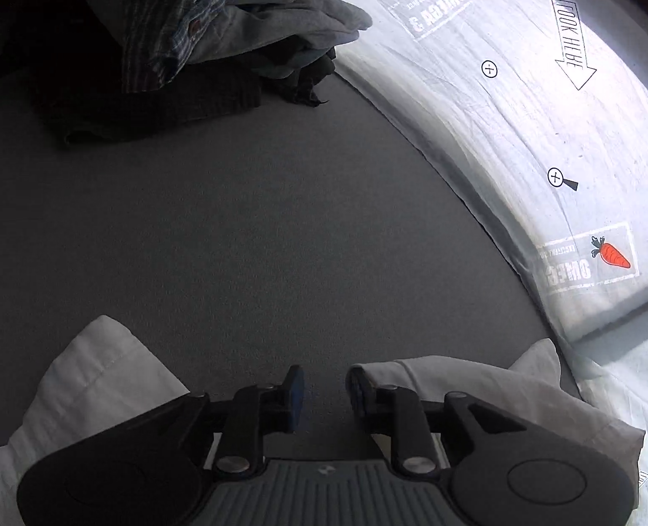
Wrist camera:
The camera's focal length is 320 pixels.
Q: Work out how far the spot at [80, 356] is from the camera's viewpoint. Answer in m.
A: 0.109 meters
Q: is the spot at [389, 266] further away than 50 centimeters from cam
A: no
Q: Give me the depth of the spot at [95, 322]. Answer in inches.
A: 4.9 inches
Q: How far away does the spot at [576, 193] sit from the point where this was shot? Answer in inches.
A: 13.5 inches
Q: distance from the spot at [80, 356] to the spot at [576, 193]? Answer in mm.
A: 556 millimeters
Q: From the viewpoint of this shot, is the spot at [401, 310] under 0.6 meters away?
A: yes
